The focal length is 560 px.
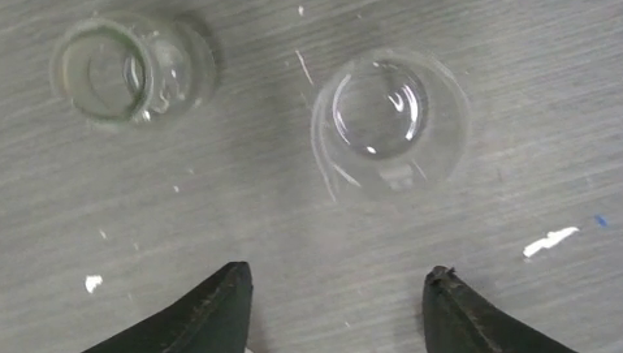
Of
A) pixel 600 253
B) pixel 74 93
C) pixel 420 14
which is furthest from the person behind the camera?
pixel 600 253

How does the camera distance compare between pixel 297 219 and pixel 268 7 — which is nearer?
pixel 268 7

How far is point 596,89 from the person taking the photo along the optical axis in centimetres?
26.2

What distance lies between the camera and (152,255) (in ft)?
0.943

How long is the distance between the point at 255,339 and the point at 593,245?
0.182m

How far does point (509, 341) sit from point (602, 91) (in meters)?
0.214

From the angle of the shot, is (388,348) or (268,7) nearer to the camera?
(268,7)

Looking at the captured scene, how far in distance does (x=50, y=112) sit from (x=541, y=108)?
23.3 centimetres

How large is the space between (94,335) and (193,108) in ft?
0.437

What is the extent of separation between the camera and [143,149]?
0.276 m

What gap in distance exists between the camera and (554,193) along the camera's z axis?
0.896 ft

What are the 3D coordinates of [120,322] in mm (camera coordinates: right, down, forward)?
(-100, 77, 296)

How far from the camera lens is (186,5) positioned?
0.857ft

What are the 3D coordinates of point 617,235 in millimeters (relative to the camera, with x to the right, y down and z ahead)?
(156, 30, 277)

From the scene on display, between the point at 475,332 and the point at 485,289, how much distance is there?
0.205 meters

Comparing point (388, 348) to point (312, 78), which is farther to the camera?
point (388, 348)

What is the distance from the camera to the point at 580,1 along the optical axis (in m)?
0.254

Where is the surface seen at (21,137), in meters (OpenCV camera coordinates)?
(-0.138, -0.018, 0.277)

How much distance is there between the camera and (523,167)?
0.889 ft

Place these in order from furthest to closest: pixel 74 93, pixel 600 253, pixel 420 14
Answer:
pixel 600 253 → pixel 420 14 → pixel 74 93

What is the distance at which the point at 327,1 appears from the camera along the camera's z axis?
0.259m

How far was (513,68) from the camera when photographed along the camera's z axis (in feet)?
0.858

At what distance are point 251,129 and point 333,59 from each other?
51mm
